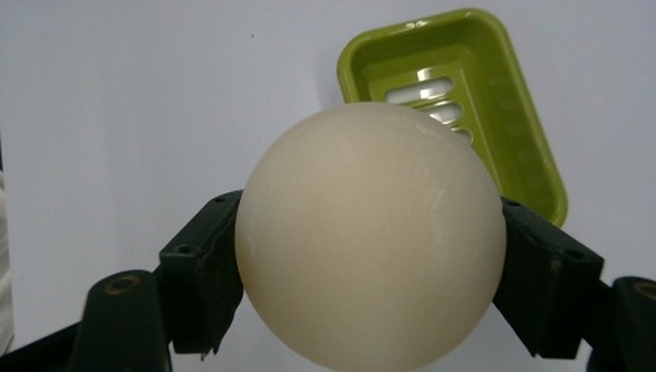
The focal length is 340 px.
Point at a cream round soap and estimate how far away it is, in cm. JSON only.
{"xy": [370, 230], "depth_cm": 7.1}
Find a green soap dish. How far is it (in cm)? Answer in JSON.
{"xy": [433, 64], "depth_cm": 20.0}
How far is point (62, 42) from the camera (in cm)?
22.5
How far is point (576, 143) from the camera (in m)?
0.20
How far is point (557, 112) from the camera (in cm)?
20.3
